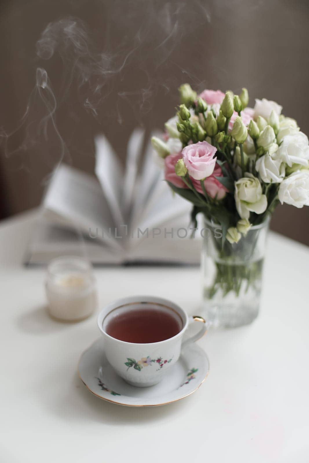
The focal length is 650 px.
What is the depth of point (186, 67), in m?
0.818
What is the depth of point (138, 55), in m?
0.834
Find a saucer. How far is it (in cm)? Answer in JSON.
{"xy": [143, 396], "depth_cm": 71.6}
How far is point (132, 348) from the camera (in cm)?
70.1
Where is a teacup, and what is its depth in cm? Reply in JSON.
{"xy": [145, 353], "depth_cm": 70.2}
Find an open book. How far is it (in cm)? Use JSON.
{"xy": [115, 213], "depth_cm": 104.8}
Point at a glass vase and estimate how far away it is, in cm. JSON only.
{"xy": [232, 275], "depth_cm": 83.0}
